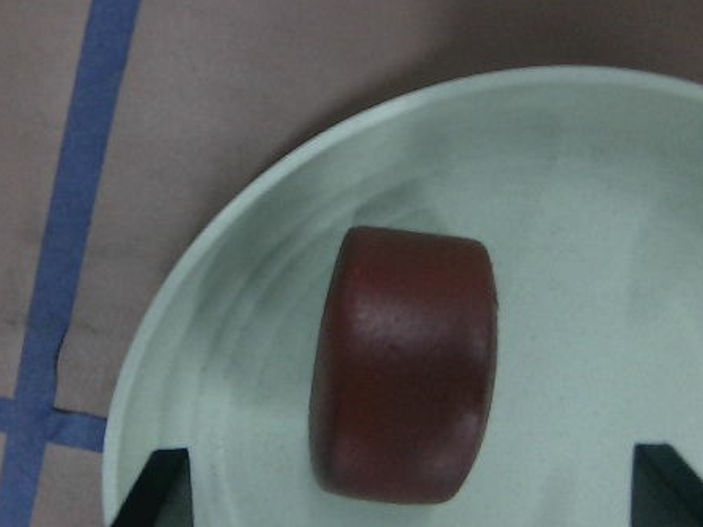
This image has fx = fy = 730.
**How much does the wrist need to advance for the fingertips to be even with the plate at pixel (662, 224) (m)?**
0.022 meters

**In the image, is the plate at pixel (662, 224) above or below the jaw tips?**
above

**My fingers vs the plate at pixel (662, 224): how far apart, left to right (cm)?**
6.4 centimeters to the right

